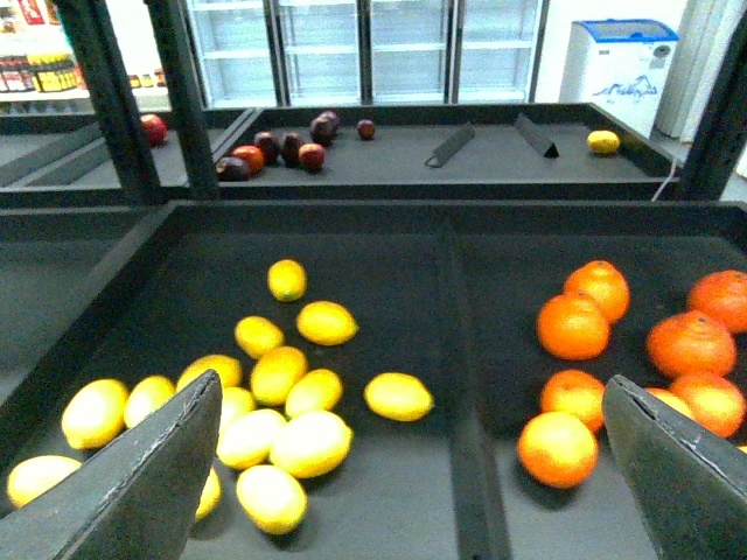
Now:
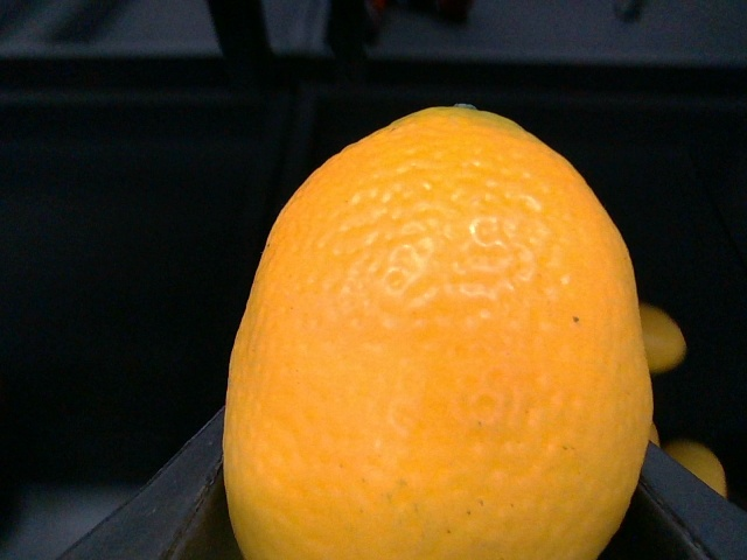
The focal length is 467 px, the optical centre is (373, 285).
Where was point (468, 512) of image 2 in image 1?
out of view
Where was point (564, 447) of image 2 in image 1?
moved
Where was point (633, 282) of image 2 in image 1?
moved
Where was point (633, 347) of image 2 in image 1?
moved
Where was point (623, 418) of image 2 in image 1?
moved
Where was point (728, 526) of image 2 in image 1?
on the gripper
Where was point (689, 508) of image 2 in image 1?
on the gripper
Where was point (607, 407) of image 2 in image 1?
moved
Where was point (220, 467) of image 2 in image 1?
on the gripper
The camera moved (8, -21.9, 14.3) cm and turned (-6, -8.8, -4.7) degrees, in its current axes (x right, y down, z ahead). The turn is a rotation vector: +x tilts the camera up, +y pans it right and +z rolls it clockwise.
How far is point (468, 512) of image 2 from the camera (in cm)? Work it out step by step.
Match in image 1: out of view, so can't triangulate
Estimated depth ~ 5.5 cm
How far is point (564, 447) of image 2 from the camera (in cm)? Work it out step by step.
Match in image 1: it moved, so can't triangulate
Estimated depth ~ 5.8 cm
